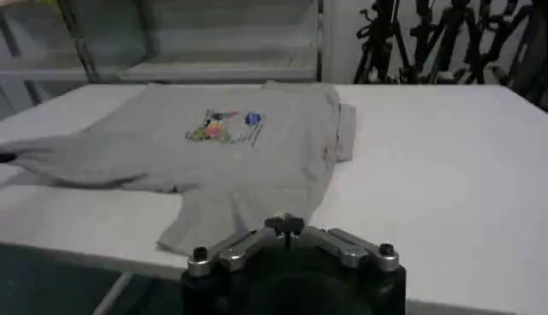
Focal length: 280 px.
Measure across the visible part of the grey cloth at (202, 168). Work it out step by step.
Real size ≈ 48.2 cm
Endpoints: (31, 171), (333, 166)
Size in the image = √((333 − 31)² + (171 − 166)²) = 302 px
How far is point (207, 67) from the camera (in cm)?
125.2
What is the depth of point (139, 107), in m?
0.705
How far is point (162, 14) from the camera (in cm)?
147.4
